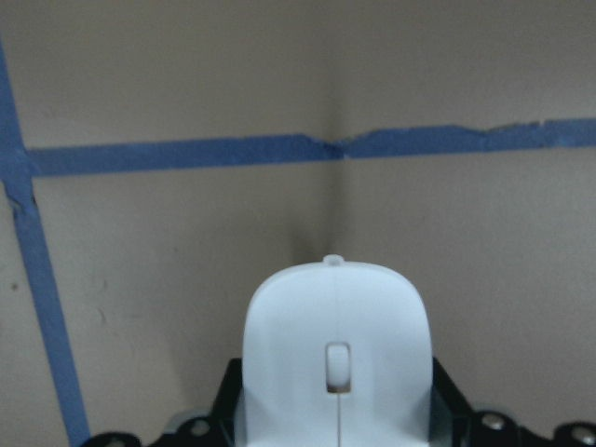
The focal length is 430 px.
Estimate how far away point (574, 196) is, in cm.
16.3
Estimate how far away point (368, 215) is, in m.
0.163
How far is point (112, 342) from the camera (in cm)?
17.3
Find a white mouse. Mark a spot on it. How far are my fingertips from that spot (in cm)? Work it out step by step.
Where the fingertips would meet: pixel (331, 379), depth: about 16.0 cm
White mouse: pixel (338, 353), depth: about 12.8 cm
Forward = object depth - fingertip depth = 12.8 - 16.0 = -3.2 cm
Right of the fingertips: about 0.0 cm
Down from the fingertips: about -1.9 cm
Total distance = sqrt(forward^2 + right^2 + down^2) = sqrt((-3.2)^2 + 0.0^2 + (-1.9)^2) = 3.7 cm
